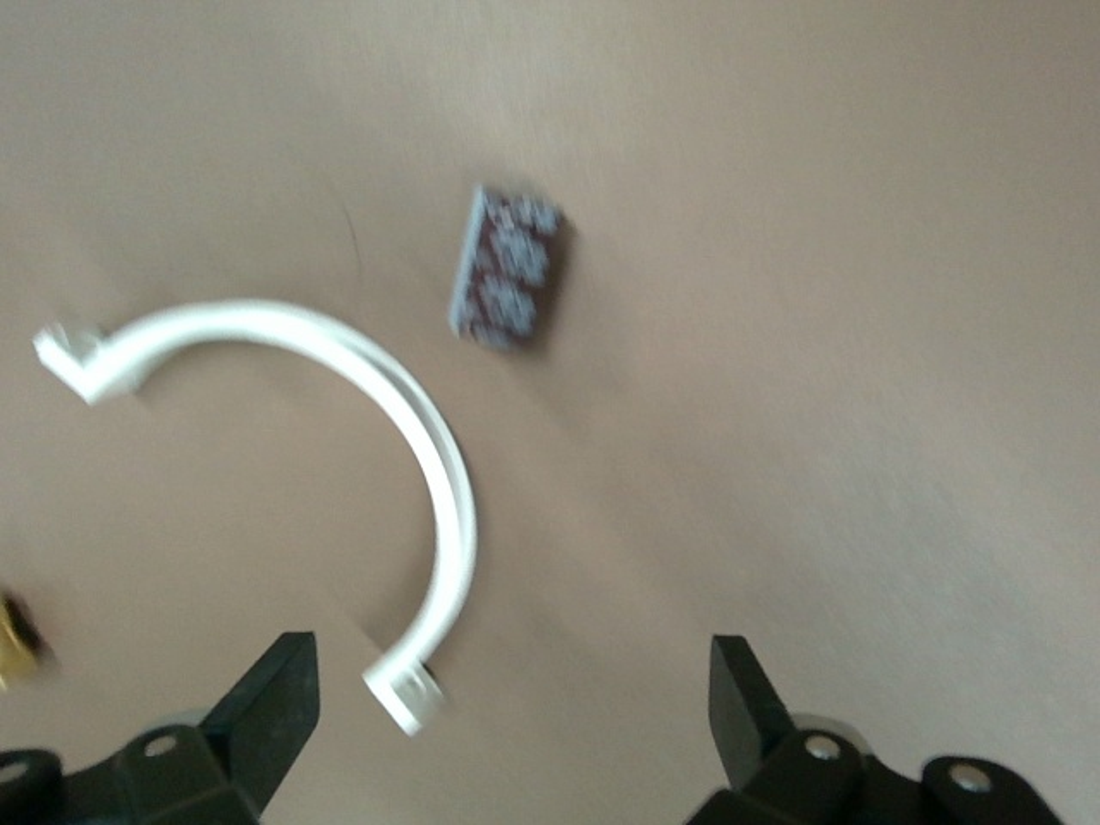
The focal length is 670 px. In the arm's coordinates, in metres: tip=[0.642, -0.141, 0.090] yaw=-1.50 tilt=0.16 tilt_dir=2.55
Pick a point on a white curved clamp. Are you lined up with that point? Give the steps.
White curved clamp: at (97, 365)
Where the gripper would land: (552, 529)
Gap right in the picture ≈ -0.161 m
Gap up in the picture ≈ 0.069 m
Picture right, in the arm's axes = (cos(yaw), sin(yaw)) = (cos(-1.50), sin(-1.50)) = (0.071, -0.997)
Picture up, in the arm's axes = (-sin(yaw), cos(yaw)) = (0.997, 0.071)
Move = gap right × picture right + gap up × picture up = -0.161 × (0.071, -0.997) + 0.069 × (0.997, 0.071) = (0.057, 0.165) m
Target = tip + move = (0.642, -0.141) + (0.057, 0.165) = (0.699, 0.024) m
Length of the move = √(0.057² + 0.165²) = 0.175 m
Lined up (within 0.02 m)? 0.175 ≥ 0.02, so no
